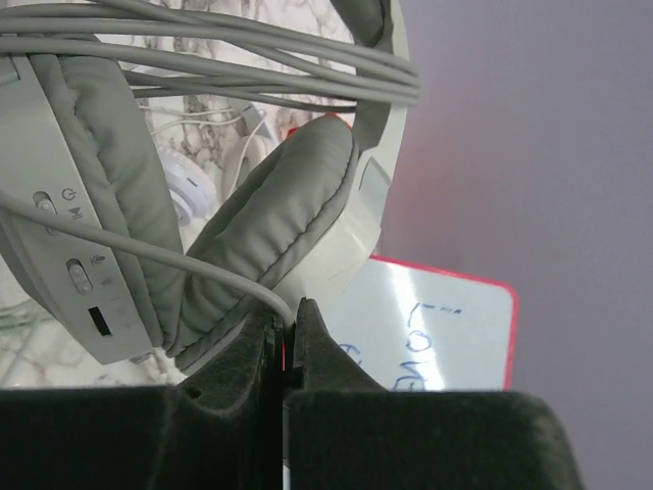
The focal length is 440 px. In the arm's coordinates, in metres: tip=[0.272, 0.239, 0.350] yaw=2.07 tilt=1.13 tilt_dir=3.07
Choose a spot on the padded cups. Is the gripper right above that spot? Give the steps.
Padded cups: pixel (277, 230)
Going straight down, the gripper lands at: (9, 272)
Gap right in the picture ≈ -0.005 m (as if seen from straight overhead; perspective puts the point's pixel right of the landing spot)
Gap up in the picture ≈ 0.024 m
Picture right, in the arm's axes = (cos(yaw), sin(yaw)) = (cos(2.07), sin(2.07)) = (-0.479, 0.878)
Picture up, in the arm's axes = (-sin(yaw), cos(yaw)) = (-0.878, -0.479)
Move = gap right · picture right + gap up · picture up = -0.005 · (-0.479, 0.878) + 0.024 · (-0.878, -0.479) = (-0.019, -0.016) m
Goal = tip + move = (0.272, 0.239) + (-0.019, -0.016) = (0.253, 0.223) m
Length of the move = √((-0.019)² + (-0.016)²) = 0.025 m
Lined up (within 0.02 m)? 0.025 ≥ 0.02, so no
